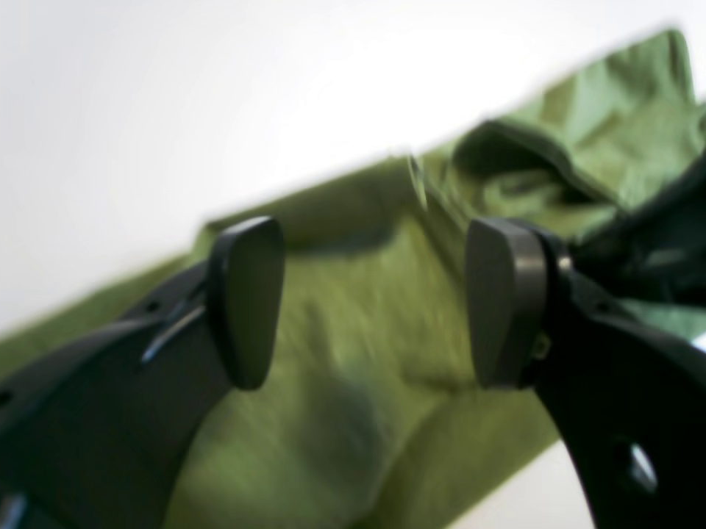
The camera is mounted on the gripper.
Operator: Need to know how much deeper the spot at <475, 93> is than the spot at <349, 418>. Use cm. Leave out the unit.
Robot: 9.0
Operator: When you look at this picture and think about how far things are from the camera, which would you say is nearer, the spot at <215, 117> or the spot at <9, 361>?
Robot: spot at <9, 361>
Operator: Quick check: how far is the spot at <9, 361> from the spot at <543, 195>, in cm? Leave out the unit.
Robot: 26.6
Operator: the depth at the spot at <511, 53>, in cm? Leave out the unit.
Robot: 27.6
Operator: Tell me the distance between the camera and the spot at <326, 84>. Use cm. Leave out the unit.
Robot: 24.8
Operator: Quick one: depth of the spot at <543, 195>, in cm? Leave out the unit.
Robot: 22.4
